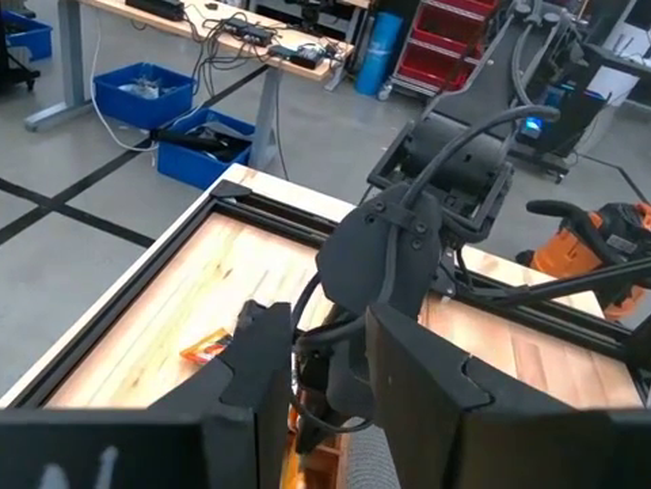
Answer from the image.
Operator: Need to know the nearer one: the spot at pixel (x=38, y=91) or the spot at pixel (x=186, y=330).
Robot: the spot at pixel (x=186, y=330)
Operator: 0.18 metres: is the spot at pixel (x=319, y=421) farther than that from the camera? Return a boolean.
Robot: true
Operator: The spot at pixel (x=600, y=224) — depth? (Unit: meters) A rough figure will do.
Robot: 2.1 metres
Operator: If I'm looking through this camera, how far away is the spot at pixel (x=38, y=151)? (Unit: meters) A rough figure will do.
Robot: 2.2 metres
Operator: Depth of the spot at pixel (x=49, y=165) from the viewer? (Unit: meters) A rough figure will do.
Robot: 2.1 metres
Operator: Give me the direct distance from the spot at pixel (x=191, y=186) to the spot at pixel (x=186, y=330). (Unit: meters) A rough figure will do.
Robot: 1.9 metres
